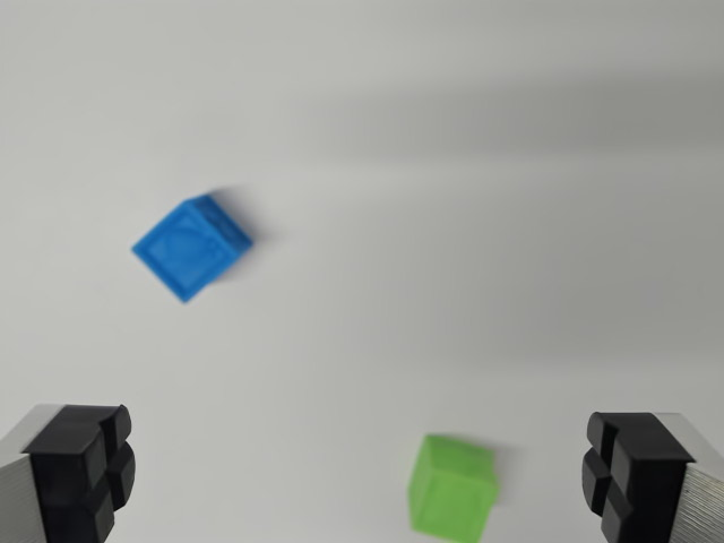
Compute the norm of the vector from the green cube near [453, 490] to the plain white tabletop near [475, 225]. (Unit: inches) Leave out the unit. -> 8.0
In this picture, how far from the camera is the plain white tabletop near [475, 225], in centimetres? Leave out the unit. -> 44.7
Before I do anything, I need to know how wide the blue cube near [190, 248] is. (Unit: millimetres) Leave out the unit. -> 71
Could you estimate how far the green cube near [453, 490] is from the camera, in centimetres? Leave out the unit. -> 43.4
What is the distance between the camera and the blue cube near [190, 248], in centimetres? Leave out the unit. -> 40.6
